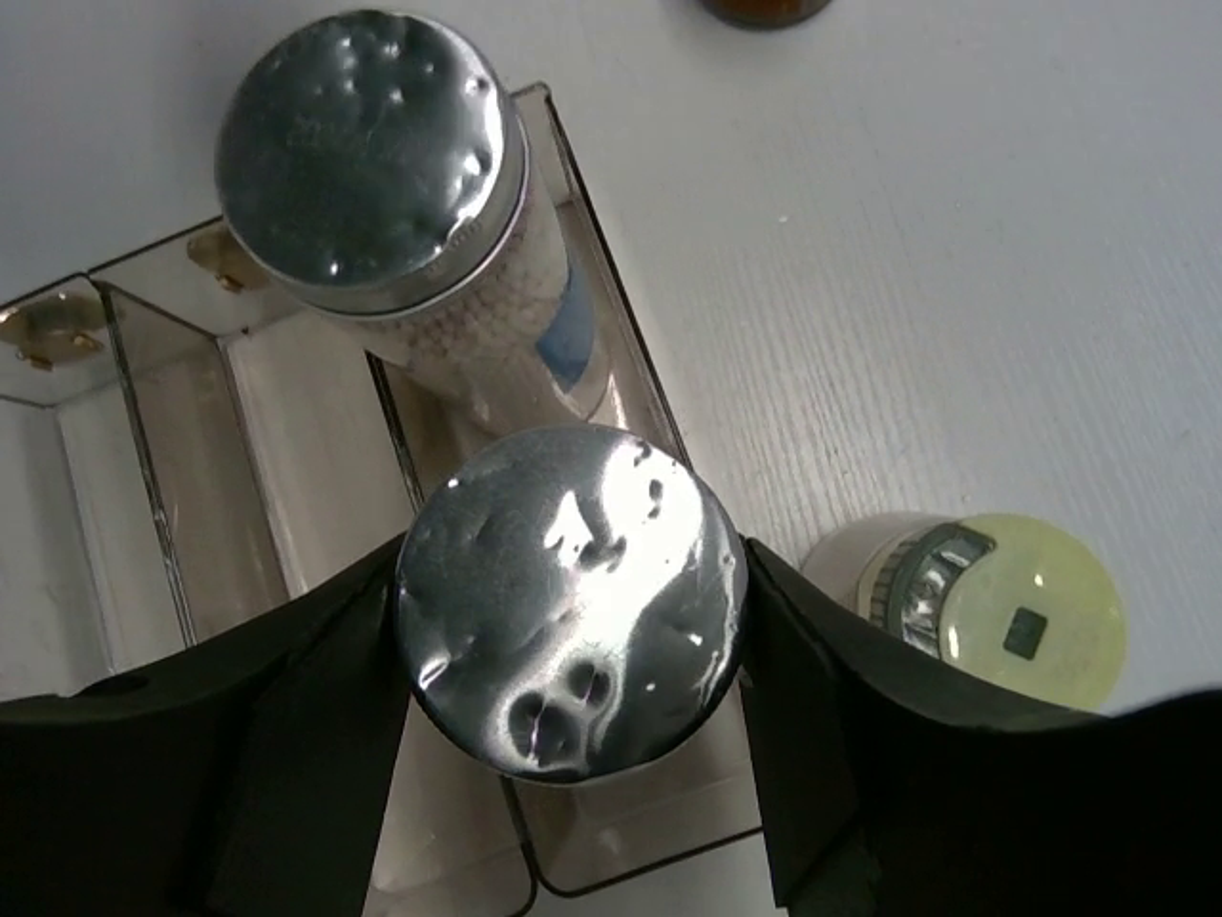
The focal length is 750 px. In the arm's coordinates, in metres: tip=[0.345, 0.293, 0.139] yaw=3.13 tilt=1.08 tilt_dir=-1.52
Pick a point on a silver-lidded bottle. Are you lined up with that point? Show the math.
Silver-lidded bottle: pixel (568, 598)
Where the gripper would land if it went straight down: (579, 553)
Gap right in the image ≈ 0.004 m
Gap up in the image ≈ -0.009 m
Image right, in the arm's axes = (cos(yaw), sin(yaw)) = (cos(3.13), sin(3.13)) = (-1.000, 0.012)
Image up, in the arm's axes = (-sin(yaw), cos(yaw)) = (-0.012, -1.000)
Move = gap right × image right + gap up × image up = 0.004 × (-1.000, 0.012) + (-0.009) × (-0.012, -1.000) = (-0.004, 0.009) m
Target = tip + move = (0.345, 0.293) + (-0.004, 0.009) = (0.341, 0.302) m
Length of the move = √((-0.004)² + 0.009²) = 0.010 m
Lined up (within 0.02 m)? 0.010 < 0.02, so yes
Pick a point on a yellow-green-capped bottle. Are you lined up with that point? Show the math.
Yellow-green-capped bottle: pixel (1003, 612)
Where the gripper would land if it went straight down: (579, 553)
Gap right in the image ≈ 0.085 m
Gap up in the image ≈ -0.011 m
Image right, in the arm's axes = (cos(yaw), sin(yaw)) = (cos(3.13), sin(3.13)) = (-1.000, 0.012)
Image up, in the arm's axes = (-sin(yaw), cos(yaw)) = (-0.012, -1.000)
Move = gap right × image right + gap up × image up = 0.085 × (-1.000, 0.012) + (-0.011) × (-0.012, -1.000) = (-0.085, 0.012) m
Target = tip + move = (0.345, 0.293) + (-0.085, 0.012) = (0.260, 0.305) m
Length of the move = √((-0.085)² + 0.012²) = 0.086 m
Lined up (within 0.02 m)? 0.086 ≥ 0.02, so no
